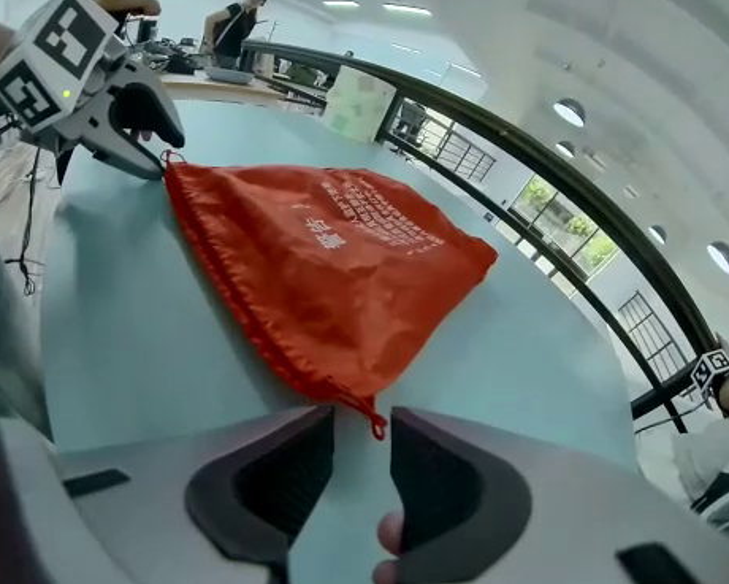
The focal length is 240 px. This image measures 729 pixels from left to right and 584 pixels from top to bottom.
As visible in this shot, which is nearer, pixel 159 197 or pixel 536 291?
pixel 159 197

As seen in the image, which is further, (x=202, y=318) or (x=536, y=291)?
(x=536, y=291)

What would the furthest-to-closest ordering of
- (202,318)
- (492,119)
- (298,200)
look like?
(492,119)
(298,200)
(202,318)

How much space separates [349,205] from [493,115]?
646 millimetres

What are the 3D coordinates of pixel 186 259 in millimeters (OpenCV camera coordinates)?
(-135, -25, 156)

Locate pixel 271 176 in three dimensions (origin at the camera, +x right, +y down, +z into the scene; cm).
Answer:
(-10.4, -12.9, 24.3)

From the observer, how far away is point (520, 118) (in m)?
3.928

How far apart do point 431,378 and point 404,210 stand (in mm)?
228

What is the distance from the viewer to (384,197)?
31.7 centimetres

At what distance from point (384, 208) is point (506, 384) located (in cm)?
24.7

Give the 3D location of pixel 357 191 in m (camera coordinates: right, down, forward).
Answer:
(-0.009, -0.132, 0.297)

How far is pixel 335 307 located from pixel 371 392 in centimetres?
5.8

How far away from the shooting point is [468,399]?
17.5 centimetres

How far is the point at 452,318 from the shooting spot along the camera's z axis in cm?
23.7

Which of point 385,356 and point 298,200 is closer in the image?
point 385,356

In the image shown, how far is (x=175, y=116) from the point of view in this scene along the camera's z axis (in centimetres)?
17.9

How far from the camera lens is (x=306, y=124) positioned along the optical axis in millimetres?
550

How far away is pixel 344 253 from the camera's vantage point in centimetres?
19.6

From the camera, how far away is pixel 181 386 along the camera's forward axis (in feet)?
0.341

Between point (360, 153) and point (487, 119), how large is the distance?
407 millimetres

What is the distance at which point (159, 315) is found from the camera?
0.121 meters

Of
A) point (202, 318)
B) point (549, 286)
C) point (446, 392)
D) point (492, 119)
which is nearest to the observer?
point (202, 318)

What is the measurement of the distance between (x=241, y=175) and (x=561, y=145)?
6.308 m
